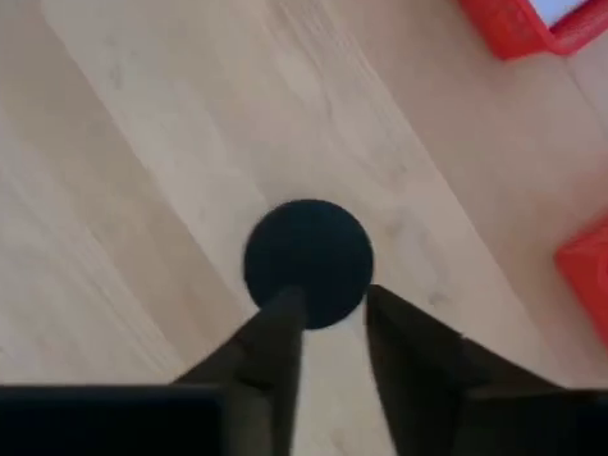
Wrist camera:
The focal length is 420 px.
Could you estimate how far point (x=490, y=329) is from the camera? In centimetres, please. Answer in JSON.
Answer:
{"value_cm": 25.4}
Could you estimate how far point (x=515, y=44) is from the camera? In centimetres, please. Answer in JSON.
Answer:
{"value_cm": 21.5}
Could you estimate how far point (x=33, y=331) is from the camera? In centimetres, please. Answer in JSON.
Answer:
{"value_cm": 24.1}
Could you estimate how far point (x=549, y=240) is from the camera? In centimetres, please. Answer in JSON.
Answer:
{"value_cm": 25.3}
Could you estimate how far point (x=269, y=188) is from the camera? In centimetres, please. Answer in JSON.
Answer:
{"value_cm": 24.4}
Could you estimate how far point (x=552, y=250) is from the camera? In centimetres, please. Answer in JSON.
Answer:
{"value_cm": 25.4}
